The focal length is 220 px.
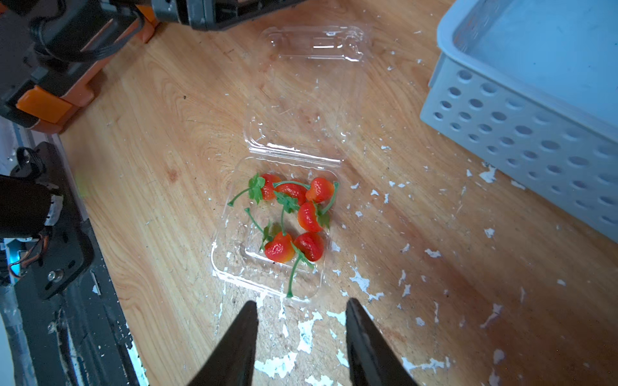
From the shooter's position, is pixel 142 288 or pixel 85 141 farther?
pixel 85 141

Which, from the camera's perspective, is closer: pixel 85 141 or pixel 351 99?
pixel 351 99

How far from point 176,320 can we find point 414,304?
0.218 meters

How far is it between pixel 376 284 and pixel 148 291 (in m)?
0.228

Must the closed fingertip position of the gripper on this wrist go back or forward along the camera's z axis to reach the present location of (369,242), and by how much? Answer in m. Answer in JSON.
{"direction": "forward", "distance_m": 0.095}

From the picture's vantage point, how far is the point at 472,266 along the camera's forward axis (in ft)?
0.556

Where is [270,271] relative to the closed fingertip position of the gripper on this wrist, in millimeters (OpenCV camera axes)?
(-30, 22, 108)

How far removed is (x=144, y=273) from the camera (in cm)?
23.2

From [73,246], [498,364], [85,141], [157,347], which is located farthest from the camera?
[85,141]

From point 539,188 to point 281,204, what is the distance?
20.6 cm

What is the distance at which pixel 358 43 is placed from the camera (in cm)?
24.0

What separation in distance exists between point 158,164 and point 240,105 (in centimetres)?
12.0

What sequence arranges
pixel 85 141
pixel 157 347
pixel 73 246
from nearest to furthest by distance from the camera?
pixel 157 347 < pixel 73 246 < pixel 85 141

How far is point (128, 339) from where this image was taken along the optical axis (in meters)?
0.218

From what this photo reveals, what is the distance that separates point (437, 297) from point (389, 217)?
0.217ft

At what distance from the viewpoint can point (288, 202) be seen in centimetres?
20.3

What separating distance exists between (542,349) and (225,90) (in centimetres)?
35.8

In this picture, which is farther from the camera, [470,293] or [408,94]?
[408,94]

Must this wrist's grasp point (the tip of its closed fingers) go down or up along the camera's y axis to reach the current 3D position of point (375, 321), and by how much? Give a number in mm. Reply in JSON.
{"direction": "down", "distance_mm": 49}

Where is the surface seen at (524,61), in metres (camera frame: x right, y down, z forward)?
(0.200, -0.107, 0.194)

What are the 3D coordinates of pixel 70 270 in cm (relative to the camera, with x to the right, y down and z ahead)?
(-26.3, 8.6, 24.5)

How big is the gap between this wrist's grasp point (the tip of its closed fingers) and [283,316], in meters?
0.112

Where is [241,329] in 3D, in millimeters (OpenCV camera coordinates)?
(-22, 46, 76)

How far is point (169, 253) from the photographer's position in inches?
9.09

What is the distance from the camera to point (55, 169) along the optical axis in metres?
0.291

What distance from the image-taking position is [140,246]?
0.791 feet

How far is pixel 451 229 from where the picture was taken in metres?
0.179
